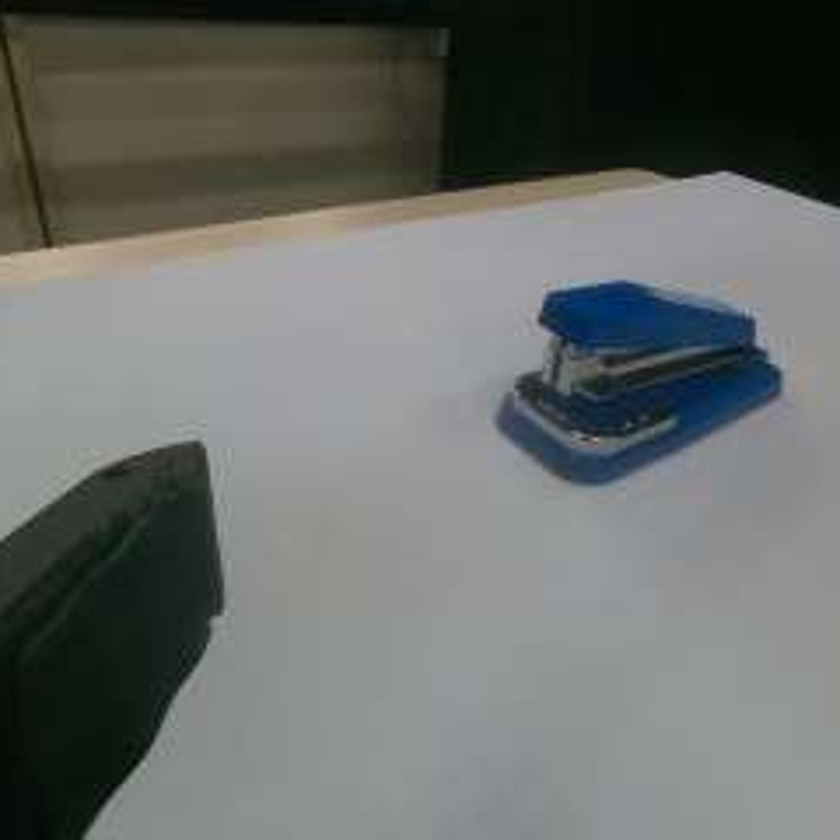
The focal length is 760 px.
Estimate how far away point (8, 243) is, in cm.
131.1
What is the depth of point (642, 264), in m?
0.48
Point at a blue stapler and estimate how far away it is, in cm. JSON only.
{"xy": [656, 372], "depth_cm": 30.0}
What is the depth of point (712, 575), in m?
0.24
